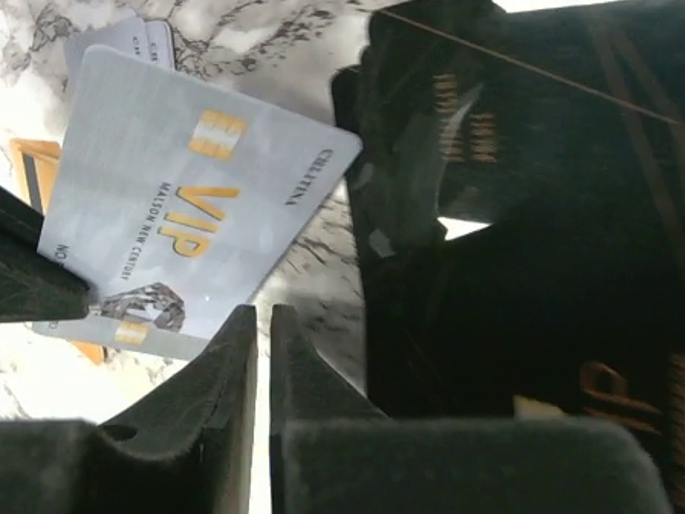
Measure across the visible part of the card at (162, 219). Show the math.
Actual size ≈ 5.4 cm
Opposite edges: (55, 183), (278, 260)
Size in pixels = √((278 − 55)² + (260 − 183)²) = 236 px
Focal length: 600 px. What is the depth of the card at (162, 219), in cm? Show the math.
Depth = focal length × actual size ÷ size in pixels = 600 × 5.4 ÷ 236 = 13.7 cm
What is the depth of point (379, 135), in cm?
11.3
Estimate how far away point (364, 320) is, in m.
0.134
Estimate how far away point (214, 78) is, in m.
0.150
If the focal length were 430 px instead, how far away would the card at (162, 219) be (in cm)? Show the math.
Depth = focal length × actual size ÷ size in pixels = 430 × 5.4 ÷ 236 = 9.8 cm
